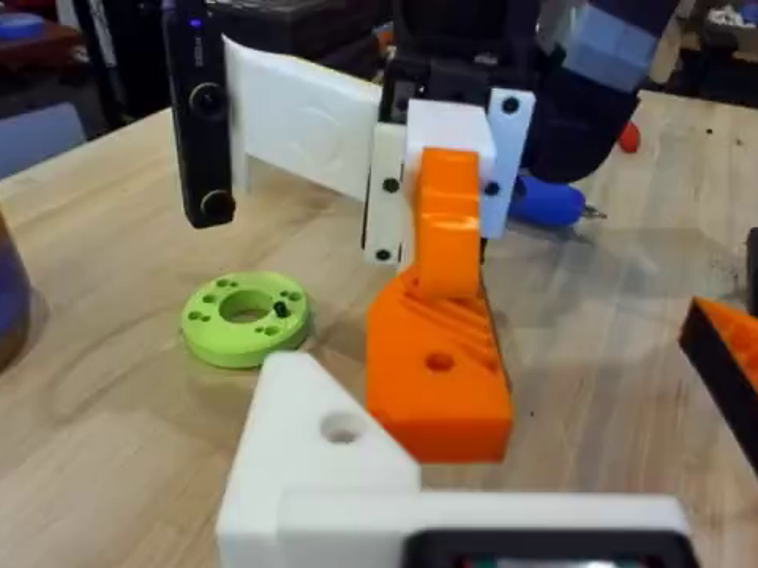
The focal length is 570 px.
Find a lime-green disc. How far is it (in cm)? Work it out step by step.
Location: (243, 321)
Edge pixels: (180, 324), (308, 316)
Size in the image = sqrt((308 - 180)**2 + (324 - 316)**2) = 128 px
Real size ~ 8.6 cm
Depth = focal length * real size / size in the image = 570 * 8.6 / 128 = 38.3 cm
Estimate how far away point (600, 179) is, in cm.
63.9
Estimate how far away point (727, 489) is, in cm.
32.9
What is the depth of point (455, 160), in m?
0.199
